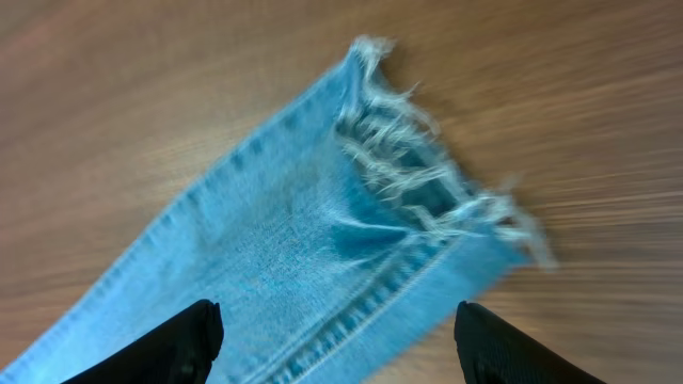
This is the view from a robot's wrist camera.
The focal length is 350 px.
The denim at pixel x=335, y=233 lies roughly 0.09 m from the fingertips.
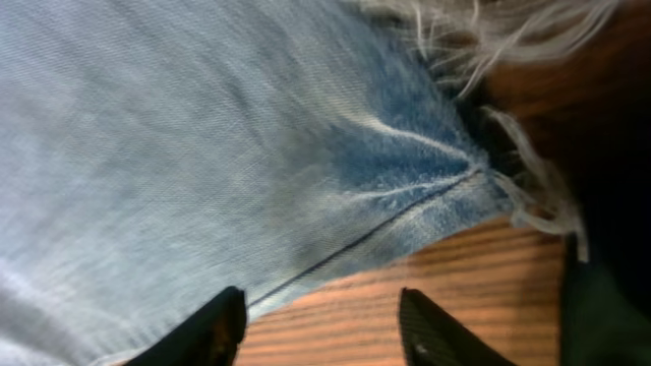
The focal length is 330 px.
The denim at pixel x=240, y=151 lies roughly 0.05 m from the fingertips.
